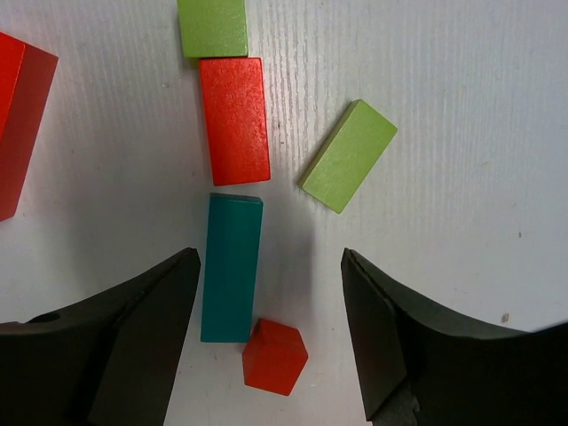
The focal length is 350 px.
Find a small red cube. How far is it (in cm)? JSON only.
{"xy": [275, 355], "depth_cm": 17.2}
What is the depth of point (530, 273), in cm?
21.4
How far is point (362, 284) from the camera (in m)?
0.113
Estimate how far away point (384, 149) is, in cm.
16.6
